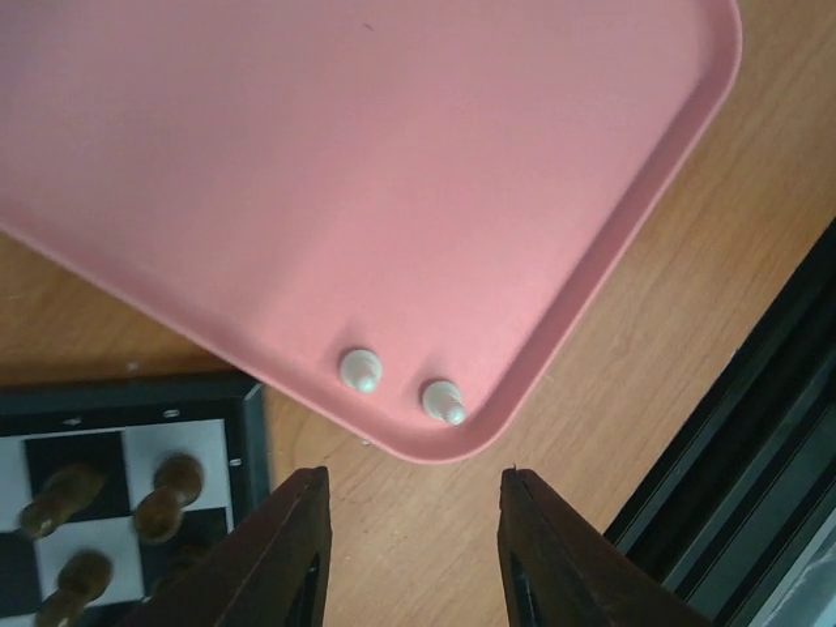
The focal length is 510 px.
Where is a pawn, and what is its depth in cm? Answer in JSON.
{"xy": [178, 480], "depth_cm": 17.0}
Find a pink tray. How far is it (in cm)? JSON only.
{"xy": [303, 179], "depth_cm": 18.6}
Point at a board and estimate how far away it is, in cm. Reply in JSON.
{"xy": [120, 430], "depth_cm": 17.3}
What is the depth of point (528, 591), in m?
0.08
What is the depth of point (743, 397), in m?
0.24
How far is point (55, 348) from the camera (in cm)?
18.0
